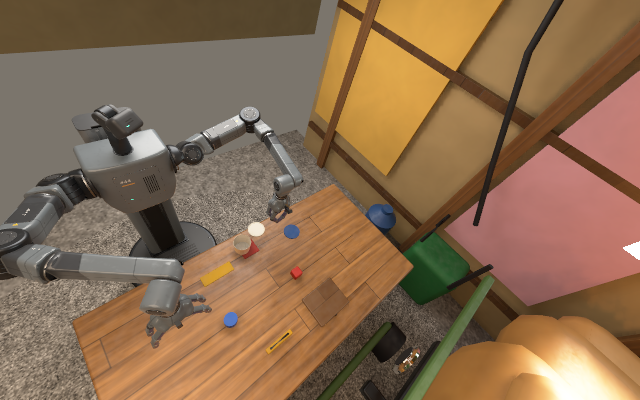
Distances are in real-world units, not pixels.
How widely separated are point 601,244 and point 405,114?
144.6 centimetres

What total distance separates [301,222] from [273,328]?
2.184 feet

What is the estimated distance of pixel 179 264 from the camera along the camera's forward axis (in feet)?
2.29

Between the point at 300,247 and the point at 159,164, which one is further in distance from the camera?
the point at 300,247

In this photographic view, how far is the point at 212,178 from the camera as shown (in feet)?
8.70

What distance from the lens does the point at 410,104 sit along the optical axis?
1944 mm

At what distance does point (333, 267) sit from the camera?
1.55 meters

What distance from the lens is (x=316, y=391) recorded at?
69.76 inches

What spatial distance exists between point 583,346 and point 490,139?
125.3 cm

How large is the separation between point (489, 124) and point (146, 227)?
7.546 ft

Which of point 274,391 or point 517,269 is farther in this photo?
point 517,269

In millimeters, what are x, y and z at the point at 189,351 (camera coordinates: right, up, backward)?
(-594, -690, -1137)

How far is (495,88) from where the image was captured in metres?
1.55

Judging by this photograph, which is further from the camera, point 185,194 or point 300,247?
point 185,194

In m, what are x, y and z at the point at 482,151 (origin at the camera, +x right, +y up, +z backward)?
(1.138, 0.340, -1.749)

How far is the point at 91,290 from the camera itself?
1.81m

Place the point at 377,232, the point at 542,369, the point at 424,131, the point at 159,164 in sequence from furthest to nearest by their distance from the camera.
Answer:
the point at 424,131
the point at 377,232
the point at 542,369
the point at 159,164

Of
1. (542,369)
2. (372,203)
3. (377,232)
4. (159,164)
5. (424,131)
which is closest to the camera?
(159,164)

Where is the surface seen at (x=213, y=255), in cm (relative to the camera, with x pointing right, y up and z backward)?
(-60.6, -31.6, -142.2)

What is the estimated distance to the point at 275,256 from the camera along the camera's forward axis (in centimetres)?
150.7

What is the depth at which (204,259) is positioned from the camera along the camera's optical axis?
1396mm

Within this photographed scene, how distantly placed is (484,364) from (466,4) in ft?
6.39

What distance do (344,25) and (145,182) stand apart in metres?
1.96
